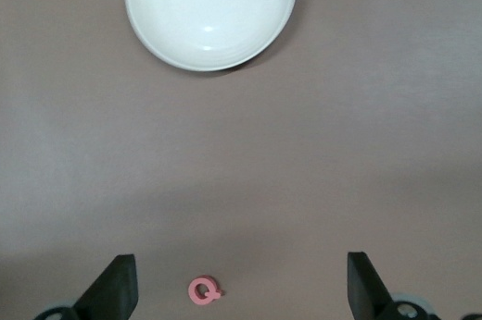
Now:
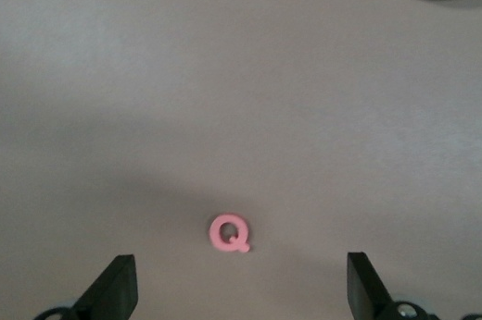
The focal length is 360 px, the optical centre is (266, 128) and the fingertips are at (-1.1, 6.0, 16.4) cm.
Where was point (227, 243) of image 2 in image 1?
[203, 298]
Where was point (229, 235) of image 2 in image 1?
[203, 291]
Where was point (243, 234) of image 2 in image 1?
[212, 288]
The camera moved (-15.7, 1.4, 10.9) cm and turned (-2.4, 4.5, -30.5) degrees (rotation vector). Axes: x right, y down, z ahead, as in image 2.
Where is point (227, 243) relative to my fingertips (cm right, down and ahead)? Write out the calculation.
Match in image 1: (203, 298)
Lens distortion: small
Without the rotation = (203, 298) rotated by (2.4, -4.5, 30.5) degrees = (101, 222)
Shift in x = 101 − 227 = -126 px
Pixels from centre = 101 − 266 = -165 px
Depth = (focal length × move right − pixels from centre × move ahead) / shift = (360 × (-15.7) − (-165) × 10.9) / (-126) = (-5652 − (-1798.5)) / (-126) = -3853.5 / (-126) = 30.6 cm
Right of the camera = (x − centre x) × depth / focal length = (227 − 266) × 30.6 / 360 = -3.3 cm
Down from the camera = (y − centre y) × depth / focal length = (243 − 128) × 30.6 / 360 = 9.8 cm
Offset = (right, down, depth) − fingertips = (-3.3, 9.8, 30.6) − (-1.1, 6.0, 16.4) = (-2.2, 3.8, 14.2) cm
Between the fingers? no
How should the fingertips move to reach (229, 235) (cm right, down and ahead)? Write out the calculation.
Match in image 1: (203, 291)
Lens distortion: small
Without the rotation = (203, 291) rotated by (2.4, -4.5, 30.5) degrees = (104, 216)
Shift in x = 104 − 229 = -125 px
Pixels from centre = 104 − 266 = -162 px
Depth = (focal length × move right − pixels from centre × move ahead) / shift = (360 × (-15.7) − (-162) × 10.9) / (-125) = (-5652 − (-1765.8)) / (-125) = -3886.2 / (-125) = 31.1 cm
Right of the camera = (x − centre x) × depth / focal length = (229 − 266) × 31.1 / 360 = -3.2 cm
Down from the camera = (y − centre y) × depth / focal length = (235 − 128) × 31.1 / 360 = 9.2 cm
Offset = (right, down, depth) − fingertips = (-3.2, 9.2, 31.1) − (-1.1, 6.0, 16.4) = (-2.1, 3.2, 14.7) cm
Between the fingers? no
